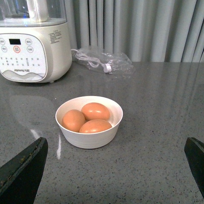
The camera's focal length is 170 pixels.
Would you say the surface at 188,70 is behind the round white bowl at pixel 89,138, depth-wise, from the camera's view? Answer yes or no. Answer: Yes
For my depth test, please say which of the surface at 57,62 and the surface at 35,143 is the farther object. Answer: The surface at 57,62
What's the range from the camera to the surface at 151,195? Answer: 21.9 cm
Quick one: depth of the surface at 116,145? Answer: 29.7 cm
